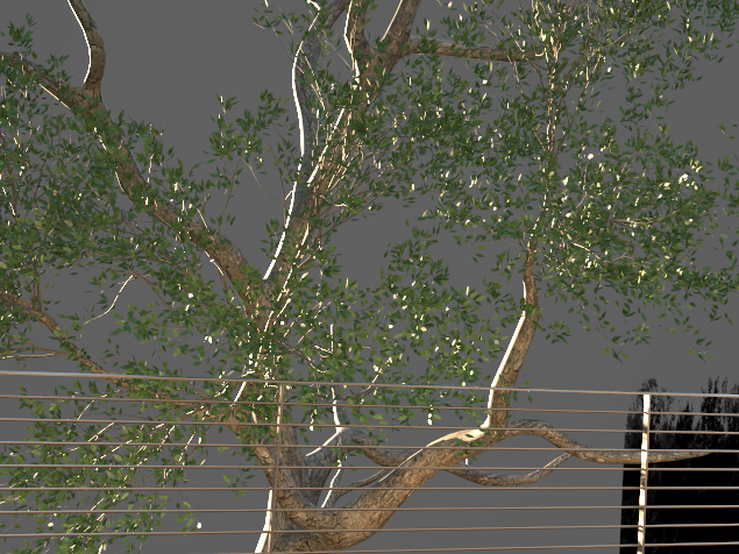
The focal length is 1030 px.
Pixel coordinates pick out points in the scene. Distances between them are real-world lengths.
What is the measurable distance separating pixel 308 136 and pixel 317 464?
4.10 meters

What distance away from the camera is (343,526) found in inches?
441

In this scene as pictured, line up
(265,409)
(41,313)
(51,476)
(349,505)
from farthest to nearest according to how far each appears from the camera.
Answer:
(349,505), (41,313), (51,476), (265,409)

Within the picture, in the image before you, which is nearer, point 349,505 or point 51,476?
point 51,476

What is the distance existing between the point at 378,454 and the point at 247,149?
713 cm

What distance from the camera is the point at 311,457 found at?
12720 mm

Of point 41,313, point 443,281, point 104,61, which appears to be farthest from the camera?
point 104,61

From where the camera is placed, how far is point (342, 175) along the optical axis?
7.95 metres

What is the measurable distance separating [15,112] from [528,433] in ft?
21.2

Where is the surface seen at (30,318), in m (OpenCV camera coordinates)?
(-2.96, 0.35, 9.34)

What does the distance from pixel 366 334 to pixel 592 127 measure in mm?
2226

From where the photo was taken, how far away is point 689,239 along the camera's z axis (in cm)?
790

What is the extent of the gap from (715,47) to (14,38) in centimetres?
598

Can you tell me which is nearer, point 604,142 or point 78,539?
point 604,142

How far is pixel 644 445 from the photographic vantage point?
4.61 metres

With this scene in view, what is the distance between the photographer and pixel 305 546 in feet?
38.2

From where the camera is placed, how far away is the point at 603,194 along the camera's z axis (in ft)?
20.7

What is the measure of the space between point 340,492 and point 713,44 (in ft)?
34.3

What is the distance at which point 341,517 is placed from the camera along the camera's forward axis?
11.2 metres

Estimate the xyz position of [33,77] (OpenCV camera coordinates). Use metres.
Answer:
(-2.70, -1.61, 8.41)

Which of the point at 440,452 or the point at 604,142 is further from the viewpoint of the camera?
the point at 440,452

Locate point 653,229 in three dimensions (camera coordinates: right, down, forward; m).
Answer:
(2.02, -0.33, 7.18)

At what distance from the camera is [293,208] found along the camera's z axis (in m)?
12.6
